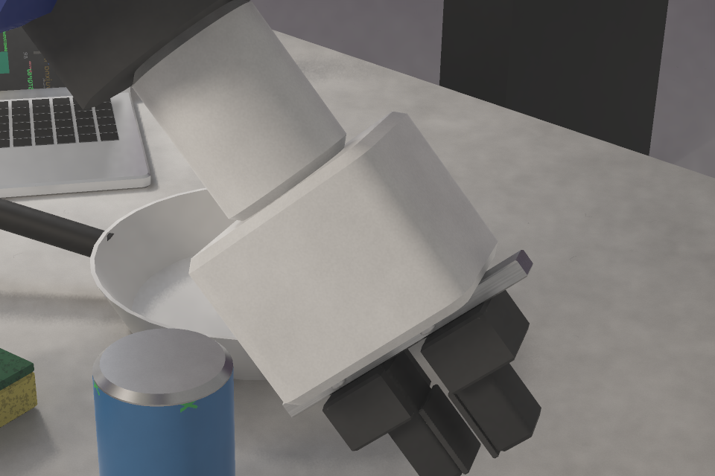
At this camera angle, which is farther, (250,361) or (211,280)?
(250,361)

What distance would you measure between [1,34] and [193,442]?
71.1 centimetres

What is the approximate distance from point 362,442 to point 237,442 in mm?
446

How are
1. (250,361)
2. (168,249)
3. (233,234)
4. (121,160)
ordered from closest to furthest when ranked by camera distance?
(233,234) < (250,361) < (168,249) < (121,160)

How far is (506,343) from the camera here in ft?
1.36

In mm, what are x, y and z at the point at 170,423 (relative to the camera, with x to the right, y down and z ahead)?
(-95, 95, 722)

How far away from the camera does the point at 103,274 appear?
0.99m

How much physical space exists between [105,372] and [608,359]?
383mm

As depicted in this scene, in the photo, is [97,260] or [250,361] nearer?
[250,361]

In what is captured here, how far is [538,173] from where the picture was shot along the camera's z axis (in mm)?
1247

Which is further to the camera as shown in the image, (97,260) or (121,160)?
(121,160)

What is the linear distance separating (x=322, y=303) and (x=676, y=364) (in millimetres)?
605

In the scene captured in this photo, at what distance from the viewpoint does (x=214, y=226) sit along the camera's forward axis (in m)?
1.09

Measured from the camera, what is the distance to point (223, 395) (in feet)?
2.42

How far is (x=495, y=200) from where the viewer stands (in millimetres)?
1195

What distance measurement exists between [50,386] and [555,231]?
1.430 ft

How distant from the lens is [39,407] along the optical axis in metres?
0.90

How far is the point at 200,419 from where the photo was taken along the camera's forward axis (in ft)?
2.39

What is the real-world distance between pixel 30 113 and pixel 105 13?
956mm

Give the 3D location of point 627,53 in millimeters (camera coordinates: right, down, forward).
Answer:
(487, -334, 2550)

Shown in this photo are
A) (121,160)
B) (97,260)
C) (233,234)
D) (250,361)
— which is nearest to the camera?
(233,234)

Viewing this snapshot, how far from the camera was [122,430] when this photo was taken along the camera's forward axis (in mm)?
728

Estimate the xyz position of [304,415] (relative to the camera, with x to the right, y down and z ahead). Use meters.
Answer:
(-0.033, 0.113, 0.899)
